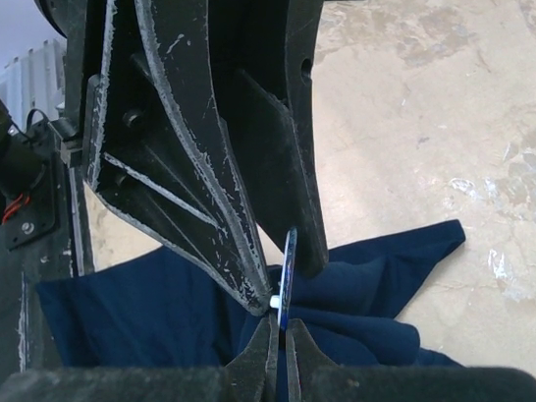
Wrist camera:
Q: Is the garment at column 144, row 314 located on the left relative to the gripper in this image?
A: Yep.
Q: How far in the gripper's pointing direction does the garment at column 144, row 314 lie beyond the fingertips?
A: 158 mm.
